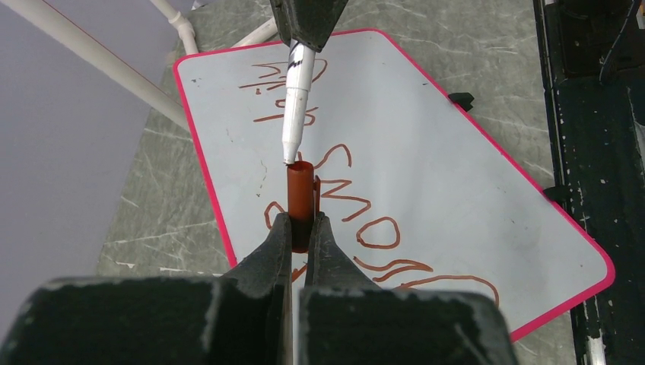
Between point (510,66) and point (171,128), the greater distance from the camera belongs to point (171,128).
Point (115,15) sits 63cm from the camera.
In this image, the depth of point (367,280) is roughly 8cm.
